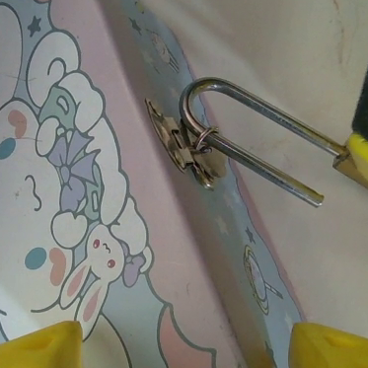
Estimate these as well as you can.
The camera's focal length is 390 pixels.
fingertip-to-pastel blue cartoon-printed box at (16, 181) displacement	left 4.7 centimeters; up 3.1 centimeters; forward 2.6 centimeters
